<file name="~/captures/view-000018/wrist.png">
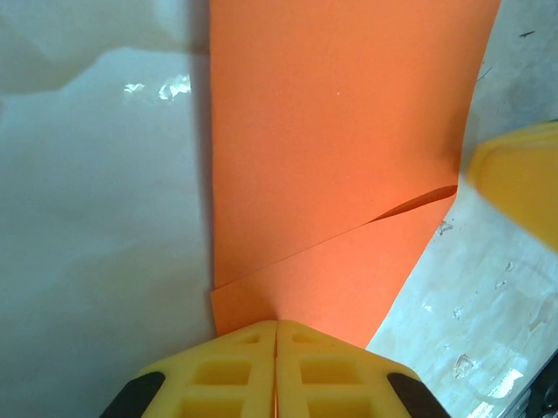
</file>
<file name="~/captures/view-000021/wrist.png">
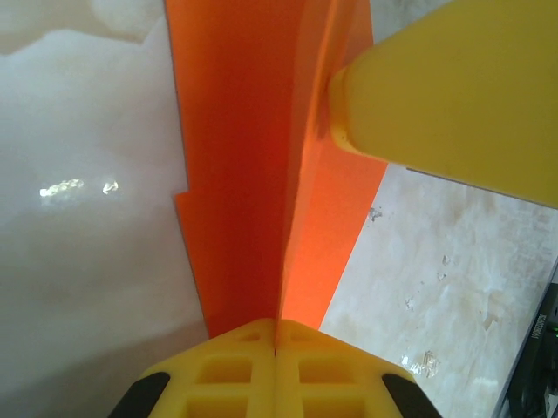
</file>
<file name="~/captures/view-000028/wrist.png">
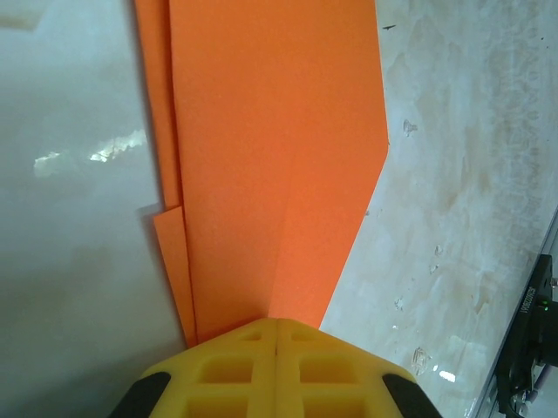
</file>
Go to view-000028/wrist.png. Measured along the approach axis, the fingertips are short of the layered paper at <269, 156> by 0.019 m.
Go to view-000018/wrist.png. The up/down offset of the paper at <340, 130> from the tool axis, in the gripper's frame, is 0.052 m up.
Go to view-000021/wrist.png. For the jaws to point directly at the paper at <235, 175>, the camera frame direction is up.
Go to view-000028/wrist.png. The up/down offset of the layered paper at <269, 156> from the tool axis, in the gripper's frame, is 0.045 m up.
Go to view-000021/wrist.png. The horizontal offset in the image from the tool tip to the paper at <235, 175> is 0.011 m left.
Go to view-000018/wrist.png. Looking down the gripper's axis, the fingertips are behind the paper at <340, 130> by 0.017 m.
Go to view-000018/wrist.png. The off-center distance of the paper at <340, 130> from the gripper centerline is 0.016 m right.
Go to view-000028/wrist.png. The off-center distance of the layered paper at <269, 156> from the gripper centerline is 0.002 m left.
